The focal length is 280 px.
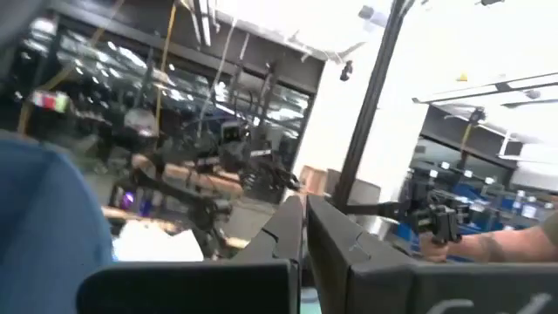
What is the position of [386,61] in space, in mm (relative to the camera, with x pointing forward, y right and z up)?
(776, 292, 272)

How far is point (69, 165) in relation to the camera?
0.882 feet

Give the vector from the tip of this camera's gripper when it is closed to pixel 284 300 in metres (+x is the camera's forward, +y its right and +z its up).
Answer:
(-0.073, -0.010, 0.001)

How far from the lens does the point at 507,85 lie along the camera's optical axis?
2.523m

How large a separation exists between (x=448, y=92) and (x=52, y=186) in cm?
378.1

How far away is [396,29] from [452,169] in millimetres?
4825

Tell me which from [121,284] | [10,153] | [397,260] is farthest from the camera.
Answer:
[10,153]

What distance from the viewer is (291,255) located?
0.202 ft

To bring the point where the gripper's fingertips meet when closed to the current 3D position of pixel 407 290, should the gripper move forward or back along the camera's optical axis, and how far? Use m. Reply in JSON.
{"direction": "back", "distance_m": 0.071}

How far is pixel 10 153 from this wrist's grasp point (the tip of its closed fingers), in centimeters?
31.8

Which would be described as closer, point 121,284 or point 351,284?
point 121,284

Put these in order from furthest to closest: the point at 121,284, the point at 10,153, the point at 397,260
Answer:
the point at 10,153 > the point at 397,260 > the point at 121,284

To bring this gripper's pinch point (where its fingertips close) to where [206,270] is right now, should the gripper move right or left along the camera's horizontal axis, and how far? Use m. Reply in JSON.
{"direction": "left", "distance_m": 0.019}

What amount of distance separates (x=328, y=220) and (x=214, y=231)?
782 millimetres

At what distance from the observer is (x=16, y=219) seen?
27.7 cm

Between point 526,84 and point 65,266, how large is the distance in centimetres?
319.2

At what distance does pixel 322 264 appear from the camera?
3.18 inches

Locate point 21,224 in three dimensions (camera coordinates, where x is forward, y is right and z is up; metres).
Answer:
(0.276, -0.256, -0.064)

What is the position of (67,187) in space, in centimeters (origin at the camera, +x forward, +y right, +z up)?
(25.0, -19.1, -2.4)

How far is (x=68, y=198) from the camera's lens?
0.241 metres

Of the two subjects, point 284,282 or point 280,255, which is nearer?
point 284,282

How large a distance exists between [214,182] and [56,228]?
1.915 meters

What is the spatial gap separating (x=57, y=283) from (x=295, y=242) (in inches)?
8.61

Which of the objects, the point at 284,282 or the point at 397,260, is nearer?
the point at 284,282

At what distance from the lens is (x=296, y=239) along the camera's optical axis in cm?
6.9

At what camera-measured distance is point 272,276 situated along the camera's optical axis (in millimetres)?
35

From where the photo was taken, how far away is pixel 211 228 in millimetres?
805
